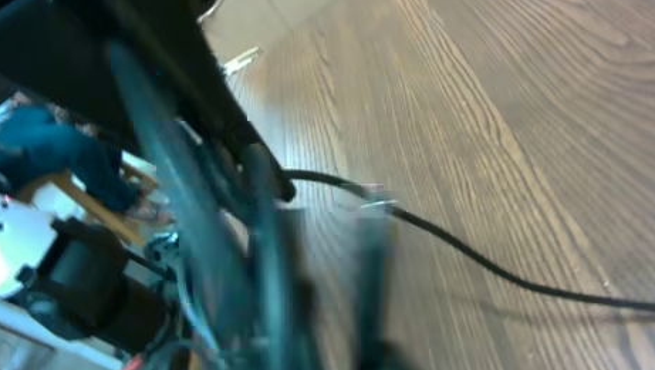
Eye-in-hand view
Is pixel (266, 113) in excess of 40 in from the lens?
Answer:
No.
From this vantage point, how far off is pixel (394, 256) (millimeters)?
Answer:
391
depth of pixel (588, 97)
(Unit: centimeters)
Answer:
38.2
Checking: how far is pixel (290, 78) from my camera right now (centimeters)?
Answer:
72.5
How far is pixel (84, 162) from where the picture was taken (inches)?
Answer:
69.2
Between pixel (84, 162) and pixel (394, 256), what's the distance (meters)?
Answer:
1.687
